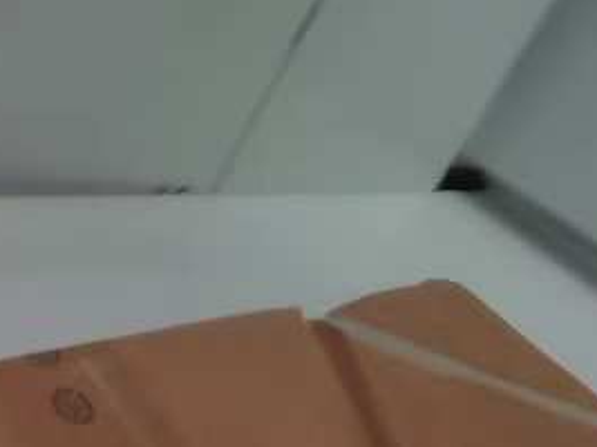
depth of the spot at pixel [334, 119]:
1.132 m.
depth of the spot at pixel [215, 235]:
0.994 m.
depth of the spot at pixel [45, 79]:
0.858 m.
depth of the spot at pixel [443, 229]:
1.250 m.
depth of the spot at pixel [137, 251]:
0.907 m.
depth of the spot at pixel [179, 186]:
1.033 m.
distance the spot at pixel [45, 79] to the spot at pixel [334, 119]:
0.334 m.
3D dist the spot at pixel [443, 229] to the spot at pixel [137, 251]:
0.416 m.
